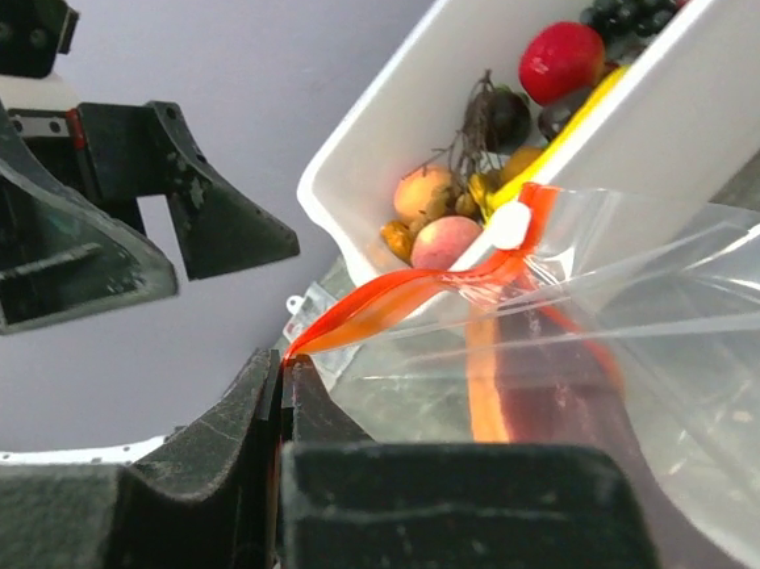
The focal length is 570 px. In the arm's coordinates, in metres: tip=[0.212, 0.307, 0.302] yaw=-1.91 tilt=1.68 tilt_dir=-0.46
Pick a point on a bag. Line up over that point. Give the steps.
Bag: pixel (667, 305)
Spot straight below the gripper: below the image
Gap right in the image ≈ 0.062 m
Gap up in the image ≈ 0.179 m
Image right, in the arm's axes = (cos(yaw), sin(yaw)) = (cos(-1.91), sin(-1.91)) = (-0.333, -0.943)
Image up, in the arm's axes = (-sin(yaw), cos(yaw)) = (0.943, -0.333)
Move = gap right × image right + gap up × image up = 0.062 × (-0.333, -0.943) + 0.179 × (0.943, -0.333) = (0.148, -0.118) m
New position = tip + move = (0.212, 0.307) + (0.148, -0.118) = (0.360, 0.189) m
Length of the move = √(0.148² + (-0.118)²) = 0.189 m
Lined up before moving (within 0.02 m)? 0.189 ≥ 0.02, so no
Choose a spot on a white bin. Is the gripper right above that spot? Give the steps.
White bin: pixel (755, 45)
Spot straight below the gripper: below the image
Gap right in the image ≈ 0.183 m
Gap up in the image ≈ 0.238 m
Image right, in the arm's axes = (cos(yaw), sin(yaw)) = (cos(-1.91), sin(-1.91)) = (-0.333, -0.943)
Image up, in the arm's axes = (-sin(yaw), cos(yaw)) = (0.943, -0.333)
Move = gap right × image right + gap up × image up = 0.183 × (-0.333, -0.943) + 0.238 × (0.943, -0.333) = (0.163, -0.252) m
New position = tip + move = (0.212, 0.307) + (0.163, -0.252) = (0.375, 0.055) m
Length of the move = √(0.163² + (-0.252)²) = 0.300 m
Lined up (within 0.02 m)? 0.300 ≥ 0.02, so no
